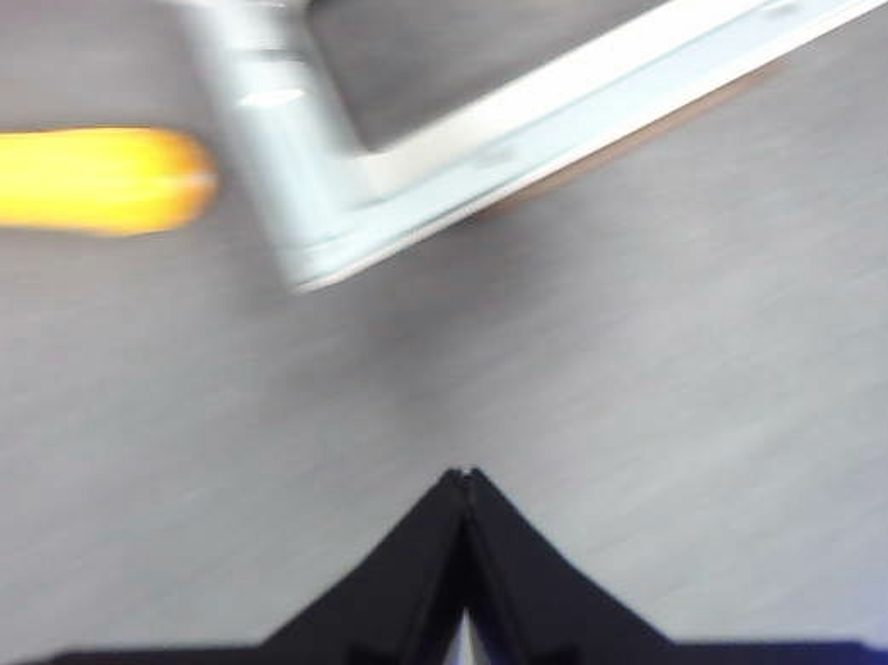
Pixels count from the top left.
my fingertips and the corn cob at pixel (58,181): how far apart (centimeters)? 28.6 cm.
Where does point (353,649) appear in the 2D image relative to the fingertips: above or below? Below.
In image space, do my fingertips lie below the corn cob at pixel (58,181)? Yes.
